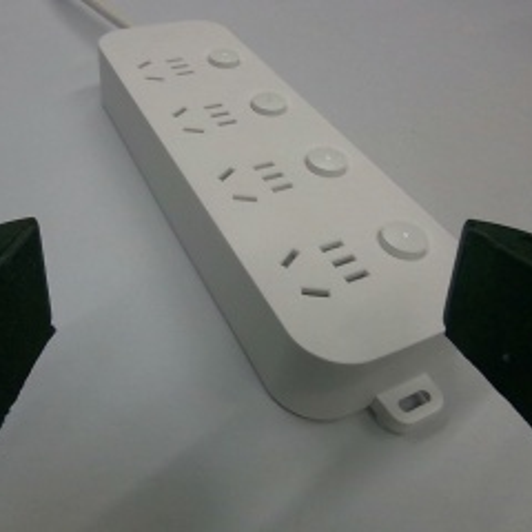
Can the hand, opened 1 inch, get around the round white button at x=404, y=240?
yes

